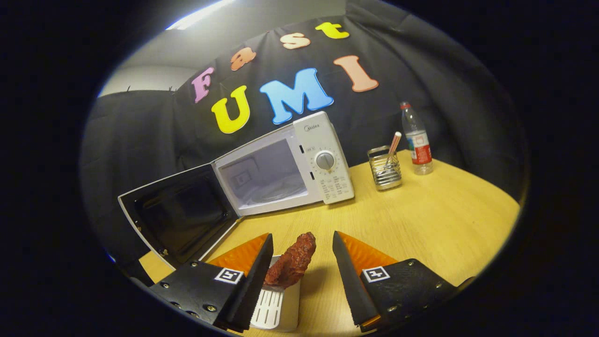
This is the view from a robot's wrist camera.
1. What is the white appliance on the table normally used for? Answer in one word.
Heating
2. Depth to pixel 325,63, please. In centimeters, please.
64.0cm.
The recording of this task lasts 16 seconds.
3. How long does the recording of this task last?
The recording lasts 16 seconds.
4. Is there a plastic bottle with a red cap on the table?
Yes, a clear plastic bottle with a red cap is on the table.
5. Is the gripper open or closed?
It is open.
